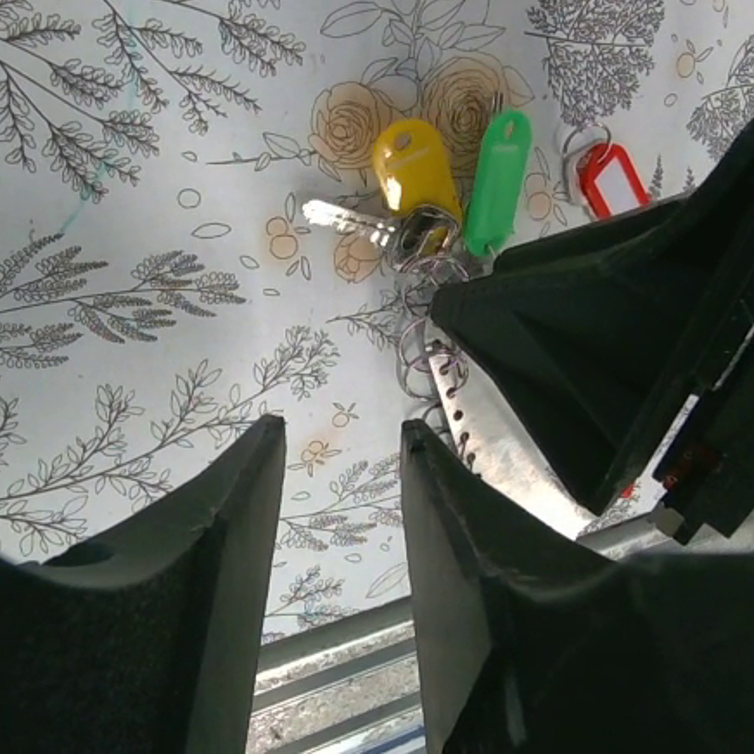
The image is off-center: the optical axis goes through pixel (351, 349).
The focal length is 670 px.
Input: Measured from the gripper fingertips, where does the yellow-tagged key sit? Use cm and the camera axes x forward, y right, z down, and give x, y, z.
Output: (5.6, 2.2, -7.8)
